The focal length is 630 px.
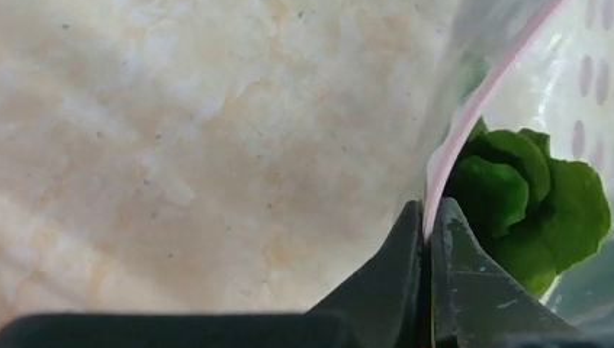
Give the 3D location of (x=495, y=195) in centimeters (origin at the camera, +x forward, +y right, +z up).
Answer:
(15.5, 4.8, -0.6)

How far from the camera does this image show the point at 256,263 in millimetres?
402

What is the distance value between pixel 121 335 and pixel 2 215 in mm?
377

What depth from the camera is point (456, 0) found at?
0.45 meters

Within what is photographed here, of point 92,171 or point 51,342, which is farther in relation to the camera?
point 92,171

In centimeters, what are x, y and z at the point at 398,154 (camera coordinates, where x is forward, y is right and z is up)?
(42.7, 6.3, 1.3)

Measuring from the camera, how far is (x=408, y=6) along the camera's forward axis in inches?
17.27

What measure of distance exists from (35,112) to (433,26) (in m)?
0.26

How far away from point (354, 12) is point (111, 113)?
0.17m

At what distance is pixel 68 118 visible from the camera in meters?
0.39

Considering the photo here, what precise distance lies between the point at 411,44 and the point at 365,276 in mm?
359

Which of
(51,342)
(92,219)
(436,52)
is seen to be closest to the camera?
(51,342)

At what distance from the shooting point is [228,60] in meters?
0.41

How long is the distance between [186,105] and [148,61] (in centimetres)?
3.4

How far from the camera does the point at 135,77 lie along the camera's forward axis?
0.40 metres

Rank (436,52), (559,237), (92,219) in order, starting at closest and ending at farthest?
(559,237) < (92,219) < (436,52)

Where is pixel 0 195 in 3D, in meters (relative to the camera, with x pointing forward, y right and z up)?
(0.382, -0.164, -0.010)

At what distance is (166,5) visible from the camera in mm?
409

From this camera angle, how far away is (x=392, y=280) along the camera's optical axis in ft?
0.32

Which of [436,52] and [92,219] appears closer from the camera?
[92,219]

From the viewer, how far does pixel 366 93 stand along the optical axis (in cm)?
42.7

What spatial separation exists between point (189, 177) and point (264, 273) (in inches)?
2.92

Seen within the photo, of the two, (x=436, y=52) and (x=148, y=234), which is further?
(x=436, y=52)
